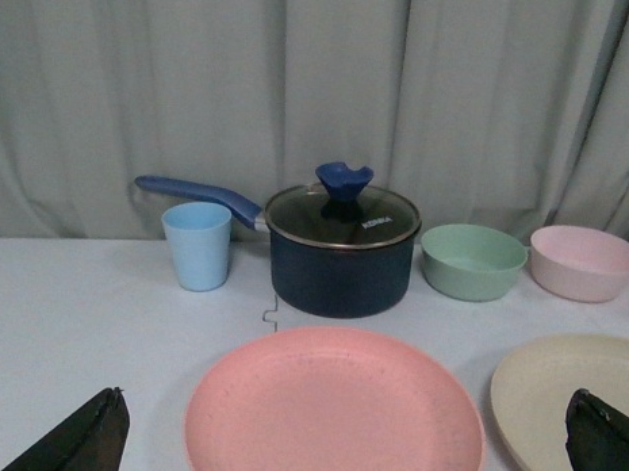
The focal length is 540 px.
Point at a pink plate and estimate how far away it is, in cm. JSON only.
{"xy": [333, 440], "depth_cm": 43.0}
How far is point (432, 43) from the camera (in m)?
0.549
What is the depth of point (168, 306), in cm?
59.5
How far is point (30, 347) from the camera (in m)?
0.538
